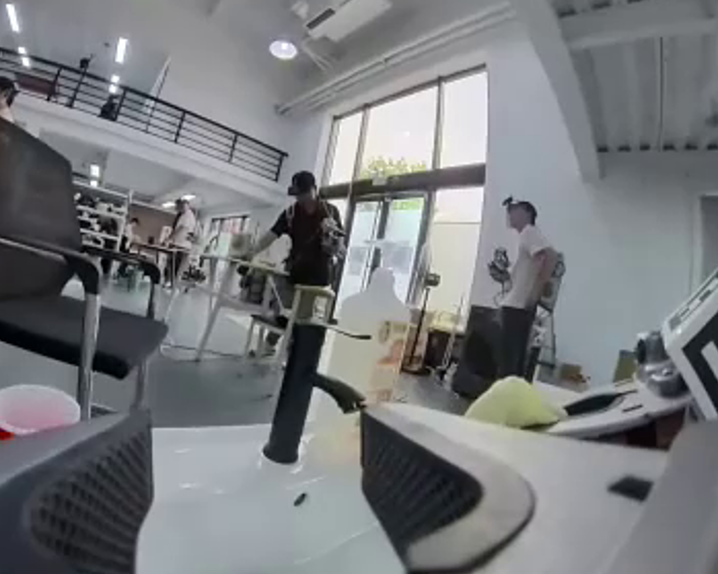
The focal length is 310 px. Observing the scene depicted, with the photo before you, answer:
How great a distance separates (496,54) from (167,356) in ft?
17.159

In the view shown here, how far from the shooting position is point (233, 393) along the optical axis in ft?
5.338

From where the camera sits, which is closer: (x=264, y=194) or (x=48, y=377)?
(x=48, y=377)

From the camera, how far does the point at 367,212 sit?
5299mm

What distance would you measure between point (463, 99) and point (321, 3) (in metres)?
2.600

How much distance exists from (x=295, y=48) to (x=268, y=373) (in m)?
5.462

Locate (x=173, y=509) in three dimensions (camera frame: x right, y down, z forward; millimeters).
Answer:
(-150, 210, 218)

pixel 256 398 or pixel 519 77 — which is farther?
pixel 519 77

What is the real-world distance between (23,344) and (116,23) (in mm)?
6104

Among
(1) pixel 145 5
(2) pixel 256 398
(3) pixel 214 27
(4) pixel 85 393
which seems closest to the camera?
(4) pixel 85 393

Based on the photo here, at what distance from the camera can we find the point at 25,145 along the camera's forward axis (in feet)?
1.613

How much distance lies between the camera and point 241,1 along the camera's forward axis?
3.787m

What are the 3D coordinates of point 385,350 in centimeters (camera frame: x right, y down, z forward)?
(3.9, 8.9, 44.7)

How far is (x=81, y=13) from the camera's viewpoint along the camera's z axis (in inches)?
99.01

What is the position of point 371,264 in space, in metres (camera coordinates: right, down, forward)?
(0.204, -0.361, 5.109)

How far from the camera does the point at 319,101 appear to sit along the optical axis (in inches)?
221.80

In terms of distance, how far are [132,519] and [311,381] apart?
0.997 feet

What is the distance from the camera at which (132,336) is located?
69.0cm

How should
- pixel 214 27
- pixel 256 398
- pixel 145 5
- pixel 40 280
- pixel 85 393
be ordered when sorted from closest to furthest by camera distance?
1. pixel 85 393
2. pixel 40 280
3. pixel 256 398
4. pixel 145 5
5. pixel 214 27

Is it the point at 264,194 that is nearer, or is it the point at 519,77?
the point at 519,77

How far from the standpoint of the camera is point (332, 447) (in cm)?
42.5

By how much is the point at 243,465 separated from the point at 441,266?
4.221 metres

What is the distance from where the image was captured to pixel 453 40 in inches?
150.35
